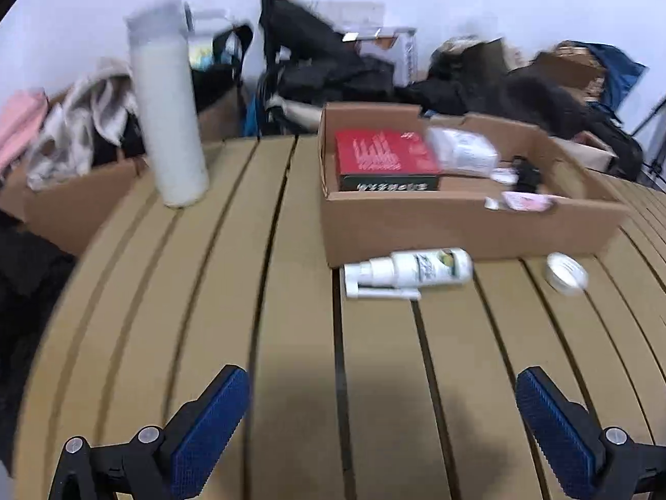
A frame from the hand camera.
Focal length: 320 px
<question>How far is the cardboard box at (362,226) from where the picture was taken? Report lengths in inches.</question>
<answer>8.8 in</answer>
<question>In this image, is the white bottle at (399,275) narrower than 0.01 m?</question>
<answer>no</answer>
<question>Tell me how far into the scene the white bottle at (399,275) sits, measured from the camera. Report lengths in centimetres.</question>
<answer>22.8 cm</answer>
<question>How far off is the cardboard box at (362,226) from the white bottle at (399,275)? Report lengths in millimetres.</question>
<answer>44 mm</answer>
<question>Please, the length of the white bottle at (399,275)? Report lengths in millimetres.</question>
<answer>96 mm</answer>
